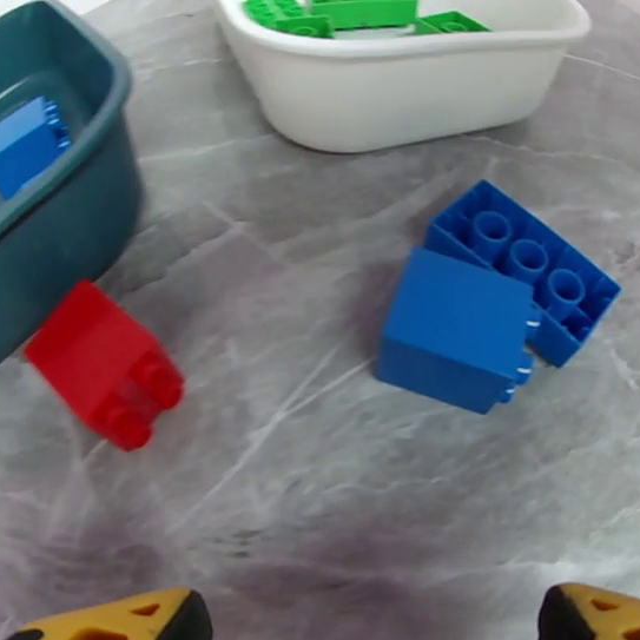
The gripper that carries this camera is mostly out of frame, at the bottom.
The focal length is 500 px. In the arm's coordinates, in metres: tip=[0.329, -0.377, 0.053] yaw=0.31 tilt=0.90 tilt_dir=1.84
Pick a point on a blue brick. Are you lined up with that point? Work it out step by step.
Blue brick: pixel (457, 324)
Going straight down, the gripper lands at: (375, 601)
Error right in the picture ~ 0.020 m
Error up in the picture ~ 0.072 m
Picture right, in the arm's axes = (cos(yaw), sin(yaw)) = (cos(0.31), sin(0.31)) = (0.952, 0.305)
Picture up, in the arm's axes = (-sin(yaw), cos(yaw)) = (-0.305, 0.952)
Move = error right * picture right + error up * picture up = 0.020 * (0.952, 0.305) + 0.072 * (-0.305, 0.952) = (-0.003, 0.075) m
New position = tip + move = (0.329, -0.377) + (-0.003, 0.075) = (0.326, -0.302) m
Distance to move = sqrt((-0.003)**2 + 0.075**2) = 0.075 m
Lined up (within 0.02 m)? 0.075 >= 0.02, so no
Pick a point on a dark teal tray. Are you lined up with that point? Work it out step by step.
Dark teal tray: pixel (6, 259)
Going straight down, the gripper lands at: (375, 601)
Error right in the picture ~ -0.116 m
Error up in the picture ~ 0.083 m
Picture right, in the arm's axes = (cos(yaw), sin(yaw)) = (cos(0.31), sin(0.31)) = (0.952, 0.305)
Picture up, in the arm's axes = (-sin(yaw), cos(yaw)) = (-0.305, 0.952)
Move = error right * picture right + error up * picture up = -0.116 * (0.952, 0.305) + 0.083 * (-0.305, 0.952) = (-0.136, 0.044) m
New position = tip + move = (0.329, -0.377) + (-0.136, 0.044) = (0.193, -0.333) m
Distance to move = sqrt((-0.136)**2 + 0.044**2) = 0.143 m
Lined up (within 0.02 m)? 0.143 >= 0.02, so no
